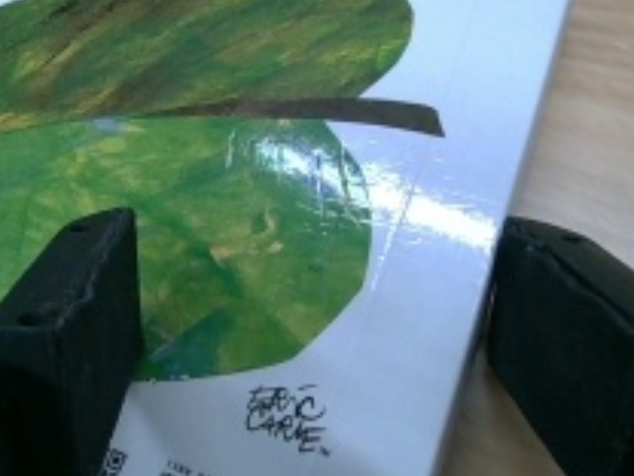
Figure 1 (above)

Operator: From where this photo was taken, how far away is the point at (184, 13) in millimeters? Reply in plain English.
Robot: Roughly 128 millimetres from the viewpoint.
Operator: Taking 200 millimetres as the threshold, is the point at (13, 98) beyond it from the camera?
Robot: No.
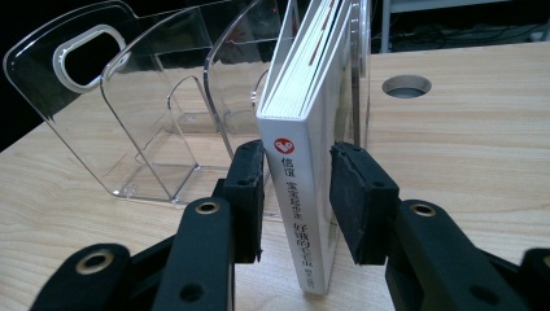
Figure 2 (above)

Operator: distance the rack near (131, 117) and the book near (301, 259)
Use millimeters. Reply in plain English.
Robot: About 153 millimetres.
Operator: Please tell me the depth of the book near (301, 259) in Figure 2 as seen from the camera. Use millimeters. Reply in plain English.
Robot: Roughly 144 millimetres from the viewpoint.
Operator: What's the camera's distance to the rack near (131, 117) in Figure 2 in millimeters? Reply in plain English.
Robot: Estimated at 201 millimetres.
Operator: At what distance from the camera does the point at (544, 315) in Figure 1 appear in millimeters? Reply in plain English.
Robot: 83 millimetres, roughly.
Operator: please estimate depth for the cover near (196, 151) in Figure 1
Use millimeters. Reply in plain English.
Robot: Approximately 107 millimetres.
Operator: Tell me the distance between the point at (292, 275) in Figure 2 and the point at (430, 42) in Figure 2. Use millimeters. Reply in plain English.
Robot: Roughly 1929 millimetres.
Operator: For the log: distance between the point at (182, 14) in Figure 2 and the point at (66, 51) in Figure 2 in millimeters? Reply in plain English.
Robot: I'd say 100 millimetres.
